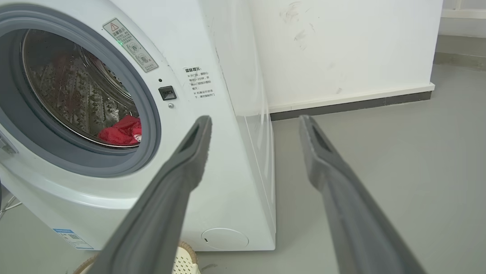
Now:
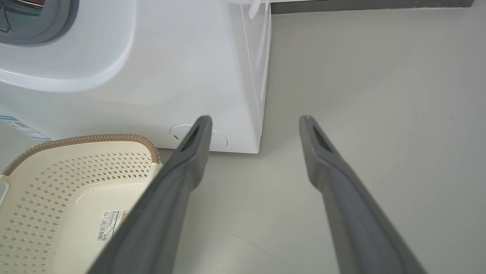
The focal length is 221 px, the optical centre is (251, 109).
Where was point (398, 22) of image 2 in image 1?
[374, 118]
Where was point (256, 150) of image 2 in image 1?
[273, 247]
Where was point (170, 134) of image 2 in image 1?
[202, 237]
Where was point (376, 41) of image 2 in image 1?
[359, 136]
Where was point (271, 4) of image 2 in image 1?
[271, 114]
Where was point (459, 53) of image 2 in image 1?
[428, 140]
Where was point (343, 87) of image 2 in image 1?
hidden
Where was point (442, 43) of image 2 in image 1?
[412, 132]
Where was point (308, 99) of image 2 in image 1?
[311, 194]
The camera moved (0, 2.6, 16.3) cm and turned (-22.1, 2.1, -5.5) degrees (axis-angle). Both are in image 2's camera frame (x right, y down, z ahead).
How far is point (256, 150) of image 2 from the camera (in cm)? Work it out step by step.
Match in image 1: (273, 247)
Lens distortion: small
With the camera's turn undone = (273, 247) rotated by (22.1, -2.1, 5.5) degrees = (255, 148)
Disparity in y = 148 - 150 = -2 px, too small to triangulate
Depth ≈ 46.4 cm
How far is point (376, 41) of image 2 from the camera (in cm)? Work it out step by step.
Match in image 1: (359, 136)
Lens distortion: small
With the camera's turn undone = (359, 136) rotated by (22.1, -2.1, 5.5) degrees = (352, 60)
Disparity in x = 352 - 376 = -24 px
Pixels from centre = 352 - 251 = 101 px
Depth = (focal length × move right - pixels from centre × move ahead) / disparity = (221 × 0 - 101 × 16.3) / (-24) = (0 - 1646.3) / (-24) = -1646.3 / (-24) = 68.6 cm
